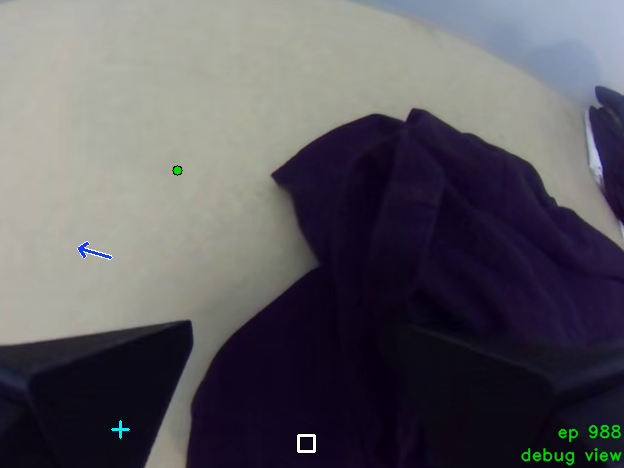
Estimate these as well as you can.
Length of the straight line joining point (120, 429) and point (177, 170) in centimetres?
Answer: Straight line: 17.1 centimeters.
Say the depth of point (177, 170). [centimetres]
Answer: The depth is 20.0 centimeters.
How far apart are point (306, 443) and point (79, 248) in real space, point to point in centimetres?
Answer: Close to 16.9 centimeters.
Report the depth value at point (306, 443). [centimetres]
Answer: Close to 14.5 centimeters.
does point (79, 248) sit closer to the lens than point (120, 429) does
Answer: no
